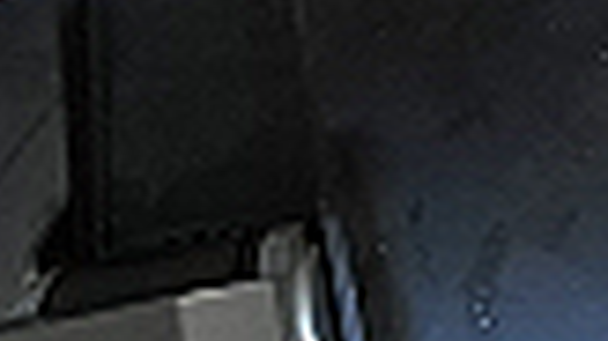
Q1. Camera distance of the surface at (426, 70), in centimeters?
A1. 41.7

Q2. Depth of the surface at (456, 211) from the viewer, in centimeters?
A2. 39.3

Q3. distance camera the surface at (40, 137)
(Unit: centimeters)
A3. 48.3

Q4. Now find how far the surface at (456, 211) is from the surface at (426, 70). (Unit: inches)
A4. 3.6

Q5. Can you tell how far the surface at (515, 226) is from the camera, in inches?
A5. 15.1

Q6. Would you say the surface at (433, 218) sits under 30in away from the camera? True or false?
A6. True

